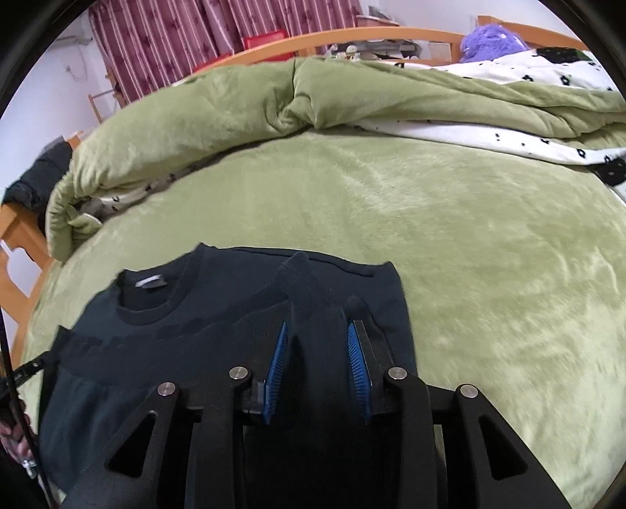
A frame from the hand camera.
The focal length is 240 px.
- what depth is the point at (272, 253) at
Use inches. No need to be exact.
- approximately 9 inches
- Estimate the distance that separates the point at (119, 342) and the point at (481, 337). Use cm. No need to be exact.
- approximately 36 centimeters
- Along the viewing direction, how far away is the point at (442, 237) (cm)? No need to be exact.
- approximately 21 centimeters
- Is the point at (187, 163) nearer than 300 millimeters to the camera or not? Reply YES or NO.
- NO
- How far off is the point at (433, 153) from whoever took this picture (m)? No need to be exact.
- approximately 0.31 meters
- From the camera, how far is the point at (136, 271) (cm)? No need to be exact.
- approximately 30 centimeters
